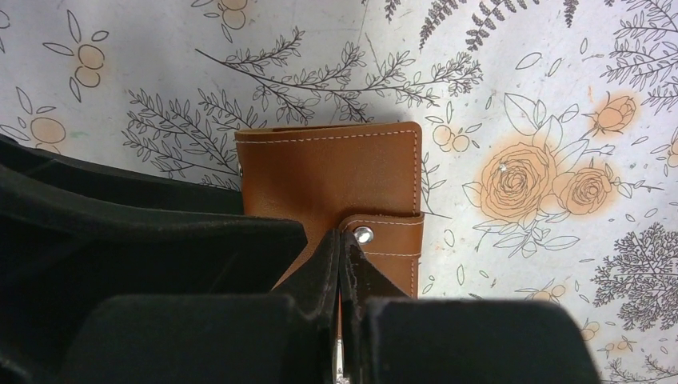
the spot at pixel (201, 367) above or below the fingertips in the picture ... Below.
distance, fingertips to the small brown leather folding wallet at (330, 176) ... 3 centimeters.
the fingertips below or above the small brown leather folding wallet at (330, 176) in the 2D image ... Below.
